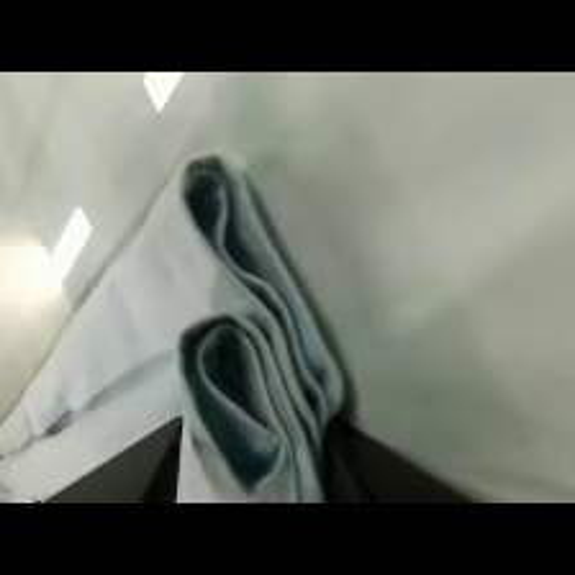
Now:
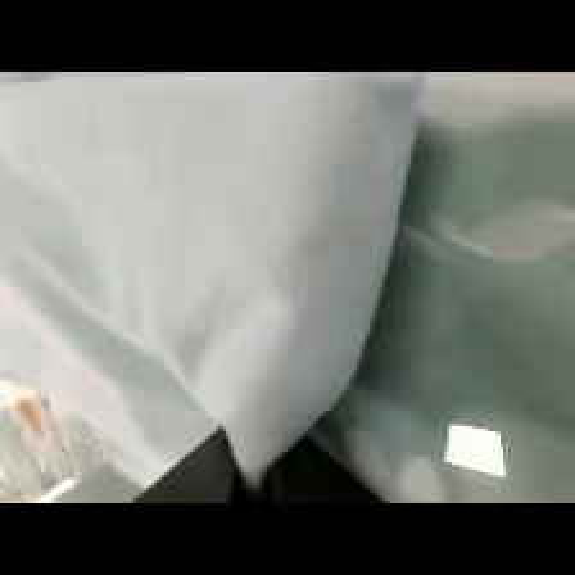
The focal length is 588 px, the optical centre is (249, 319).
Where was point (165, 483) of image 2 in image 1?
on the gripper
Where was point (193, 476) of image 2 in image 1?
on the gripper
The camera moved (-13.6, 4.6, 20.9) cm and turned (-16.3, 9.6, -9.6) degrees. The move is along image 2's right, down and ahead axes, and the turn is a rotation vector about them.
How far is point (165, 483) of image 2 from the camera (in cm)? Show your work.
Match in image 1: it moves with the camera, so can't triangulate
Depth: about 14.0 cm
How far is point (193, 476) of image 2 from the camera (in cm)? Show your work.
Match in image 1: it moves with the camera, so can't triangulate
Depth: about 14.3 cm
